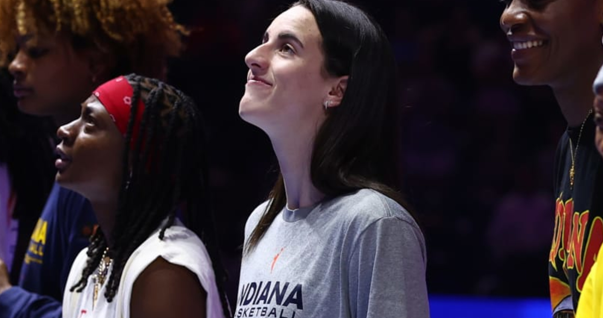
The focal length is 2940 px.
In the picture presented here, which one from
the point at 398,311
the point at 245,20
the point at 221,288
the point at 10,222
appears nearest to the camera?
the point at 398,311

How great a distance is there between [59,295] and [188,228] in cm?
69

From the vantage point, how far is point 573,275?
18.4 ft

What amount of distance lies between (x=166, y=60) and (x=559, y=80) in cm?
253

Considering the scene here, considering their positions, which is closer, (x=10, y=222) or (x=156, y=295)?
(x=156, y=295)

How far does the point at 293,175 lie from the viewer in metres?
6.01

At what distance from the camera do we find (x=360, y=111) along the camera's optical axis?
596 cm

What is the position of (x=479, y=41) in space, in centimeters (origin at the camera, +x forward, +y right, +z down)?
(2310, 140, -92)

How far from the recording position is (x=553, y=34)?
5.75m

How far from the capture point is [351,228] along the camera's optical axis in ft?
18.5

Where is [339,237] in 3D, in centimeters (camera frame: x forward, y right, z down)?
(565, 7, 15)

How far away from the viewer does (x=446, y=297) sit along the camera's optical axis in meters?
18.5

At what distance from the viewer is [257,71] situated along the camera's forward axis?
6063 millimetres

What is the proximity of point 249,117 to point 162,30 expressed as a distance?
6.40 ft

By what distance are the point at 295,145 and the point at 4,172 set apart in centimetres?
224

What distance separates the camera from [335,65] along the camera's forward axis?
6.03 meters

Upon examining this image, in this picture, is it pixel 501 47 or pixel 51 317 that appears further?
pixel 501 47

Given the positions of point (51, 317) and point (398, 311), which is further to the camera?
point (51, 317)

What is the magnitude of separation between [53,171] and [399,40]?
585 inches

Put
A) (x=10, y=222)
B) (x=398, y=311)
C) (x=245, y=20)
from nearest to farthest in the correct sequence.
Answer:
(x=398, y=311), (x=10, y=222), (x=245, y=20)

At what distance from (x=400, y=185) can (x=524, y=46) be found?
1.42ft

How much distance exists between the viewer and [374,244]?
219 inches

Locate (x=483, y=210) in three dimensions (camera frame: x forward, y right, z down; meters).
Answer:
(20.94, 1.30, 0.36)
